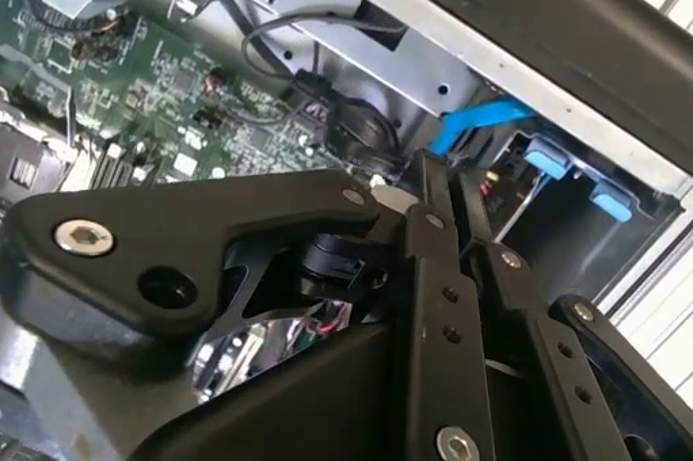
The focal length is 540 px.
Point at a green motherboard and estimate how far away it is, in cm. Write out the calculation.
Position in the image: (149, 96)
Opposite edges: (118, 158), (189, 43)
Size in pixels = sqrt((189 - 118)**2 + (158 - 43)**2) = 135 px
Actual size ~ 8.9 cm
Distance = focal length * actual size / size in pixels = 540 * 8.9 / 135 = 35.6 cm
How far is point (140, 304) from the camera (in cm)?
6.6
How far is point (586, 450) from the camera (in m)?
0.07
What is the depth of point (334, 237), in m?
0.11
